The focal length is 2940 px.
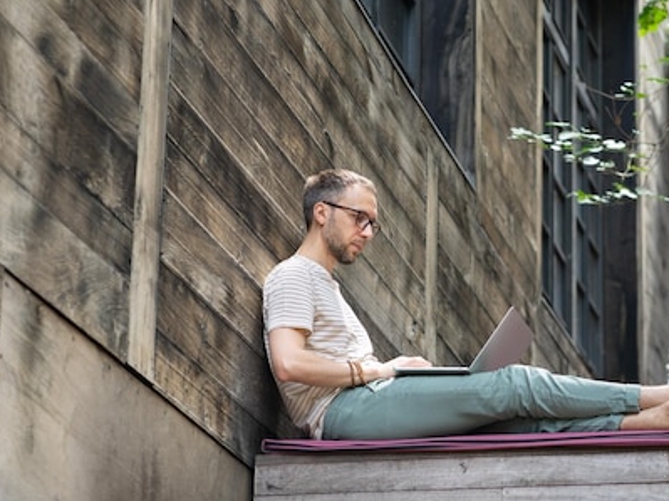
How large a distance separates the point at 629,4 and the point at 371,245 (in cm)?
1169

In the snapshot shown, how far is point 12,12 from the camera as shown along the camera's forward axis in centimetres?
758

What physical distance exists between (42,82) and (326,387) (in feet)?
7.76

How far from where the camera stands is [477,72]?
15.2m

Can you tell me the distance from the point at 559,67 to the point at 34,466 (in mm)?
13382

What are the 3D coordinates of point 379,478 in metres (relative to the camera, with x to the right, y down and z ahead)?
(0.14, 0.72, 9.35)

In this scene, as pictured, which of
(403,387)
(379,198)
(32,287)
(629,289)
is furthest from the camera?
(629,289)

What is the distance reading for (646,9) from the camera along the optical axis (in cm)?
1440

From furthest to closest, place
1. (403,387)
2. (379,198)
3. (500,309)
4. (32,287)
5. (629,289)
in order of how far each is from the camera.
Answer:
(629,289)
(500,309)
(379,198)
(403,387)
(32,287)

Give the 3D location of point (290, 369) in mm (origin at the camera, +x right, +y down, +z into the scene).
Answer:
(-141, 386, 9552)

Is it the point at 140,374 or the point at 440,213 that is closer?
the point at 140,374

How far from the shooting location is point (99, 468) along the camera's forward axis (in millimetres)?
8104

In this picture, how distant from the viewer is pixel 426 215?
1364 centimetres

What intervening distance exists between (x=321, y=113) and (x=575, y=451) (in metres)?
2.70

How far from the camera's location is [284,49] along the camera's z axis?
10810 mm

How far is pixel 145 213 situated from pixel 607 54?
1504 cm

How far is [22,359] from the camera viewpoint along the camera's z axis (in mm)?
7487

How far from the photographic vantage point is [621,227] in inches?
903

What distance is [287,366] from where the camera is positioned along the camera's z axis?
956 centimetres

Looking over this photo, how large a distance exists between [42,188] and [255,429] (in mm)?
2409

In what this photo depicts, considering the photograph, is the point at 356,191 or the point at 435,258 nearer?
the point at 356,191

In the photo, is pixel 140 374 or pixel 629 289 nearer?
pixel 140 374

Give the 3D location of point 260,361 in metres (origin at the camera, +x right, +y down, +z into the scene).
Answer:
(-0.25, 0.38, 10.14)
